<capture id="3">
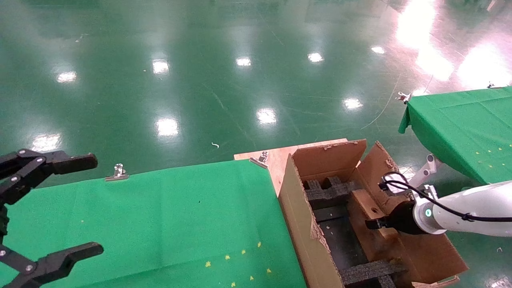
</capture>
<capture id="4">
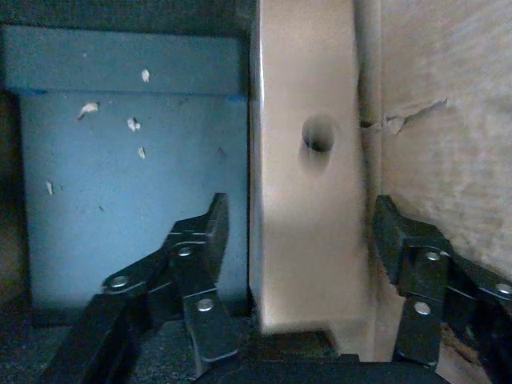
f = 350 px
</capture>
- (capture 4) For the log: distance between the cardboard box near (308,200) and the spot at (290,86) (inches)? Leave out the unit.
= 2.0
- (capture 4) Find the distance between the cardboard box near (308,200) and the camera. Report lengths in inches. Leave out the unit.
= 6.1
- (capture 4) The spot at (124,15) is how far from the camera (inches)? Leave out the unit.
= 9.3
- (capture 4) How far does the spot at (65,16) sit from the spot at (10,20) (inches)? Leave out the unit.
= 1.5
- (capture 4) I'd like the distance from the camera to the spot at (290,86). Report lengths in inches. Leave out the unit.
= 6.1
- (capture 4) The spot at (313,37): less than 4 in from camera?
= nope
